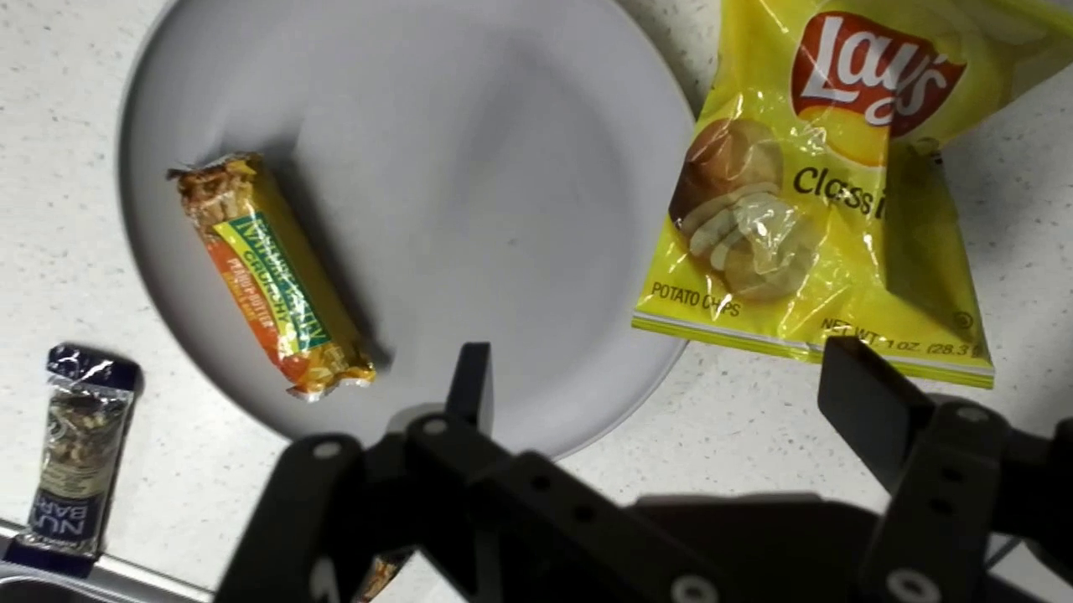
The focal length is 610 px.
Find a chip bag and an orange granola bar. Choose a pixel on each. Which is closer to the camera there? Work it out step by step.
Chip bag: at (805, 208), depth ≈ 21.8 cm
Orange granola bar: at (273, 280), depth ≈ 27.1 cm
Comparison: 21.8 < 27.1
Closer: chip bag
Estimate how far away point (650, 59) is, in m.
0.239
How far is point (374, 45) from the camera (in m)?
0.253
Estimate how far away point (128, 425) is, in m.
0.346
